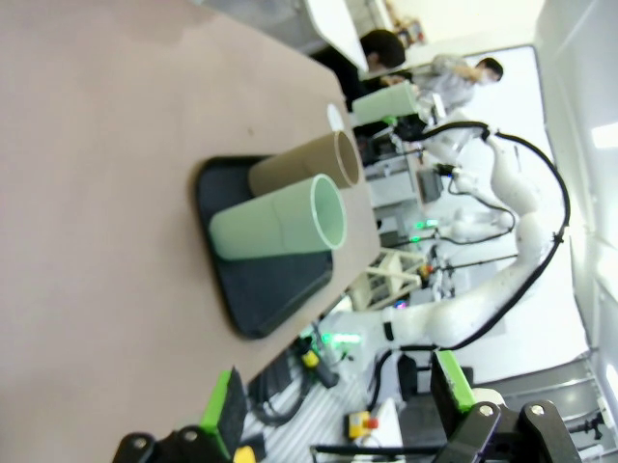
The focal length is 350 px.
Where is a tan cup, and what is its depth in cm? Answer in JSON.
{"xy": [329, 154], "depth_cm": 46.9}
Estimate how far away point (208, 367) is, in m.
0.40
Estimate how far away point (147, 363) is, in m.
0.32
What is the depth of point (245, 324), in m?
0.47
